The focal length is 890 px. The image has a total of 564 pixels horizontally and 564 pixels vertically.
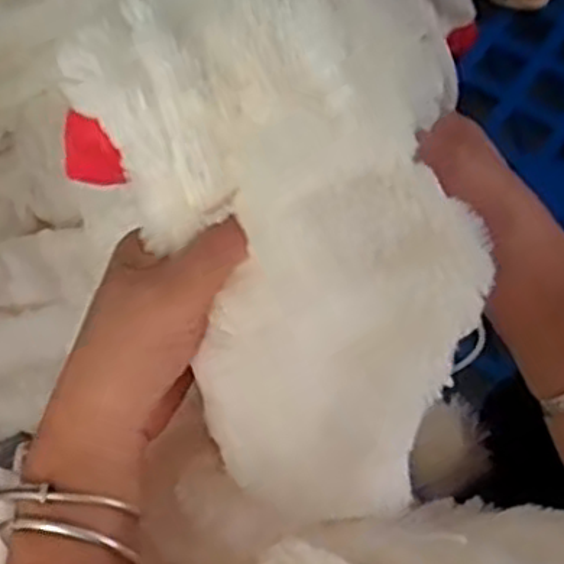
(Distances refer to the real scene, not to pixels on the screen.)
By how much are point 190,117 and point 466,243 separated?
12.7cm

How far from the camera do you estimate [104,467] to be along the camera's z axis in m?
0.387

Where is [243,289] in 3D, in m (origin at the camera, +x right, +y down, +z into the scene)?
(-0.016, 0.003, 0.369)

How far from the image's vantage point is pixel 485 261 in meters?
0.378

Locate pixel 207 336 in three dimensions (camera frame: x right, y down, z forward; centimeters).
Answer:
(-3.2, 2.3, 38.5)

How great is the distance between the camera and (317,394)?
362 mm

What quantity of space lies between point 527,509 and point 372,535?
0.072 meters

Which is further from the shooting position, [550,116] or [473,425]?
[550,116]

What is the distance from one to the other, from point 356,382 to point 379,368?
0.011 m

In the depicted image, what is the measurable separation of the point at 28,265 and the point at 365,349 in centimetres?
73.7

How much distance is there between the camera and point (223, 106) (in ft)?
1.172

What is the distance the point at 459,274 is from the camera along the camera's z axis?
367mm

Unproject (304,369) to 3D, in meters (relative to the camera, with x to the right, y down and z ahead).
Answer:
(0.009, 0.036, 0.361)

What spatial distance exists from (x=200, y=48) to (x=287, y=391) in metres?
0.142

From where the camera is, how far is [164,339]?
0.379m

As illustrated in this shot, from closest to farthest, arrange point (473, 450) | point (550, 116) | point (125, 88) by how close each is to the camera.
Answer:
point (125, 88) < point (473, 450) < point (550, 116)

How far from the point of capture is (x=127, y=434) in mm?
388

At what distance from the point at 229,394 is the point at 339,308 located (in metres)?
0.067

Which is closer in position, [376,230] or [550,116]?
[376,230]

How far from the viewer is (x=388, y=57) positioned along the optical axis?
0.397m

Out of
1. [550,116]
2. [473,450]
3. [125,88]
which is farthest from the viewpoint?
[550,116]

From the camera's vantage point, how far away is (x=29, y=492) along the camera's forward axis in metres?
0.367

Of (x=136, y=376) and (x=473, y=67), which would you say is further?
(x=473, y=67)
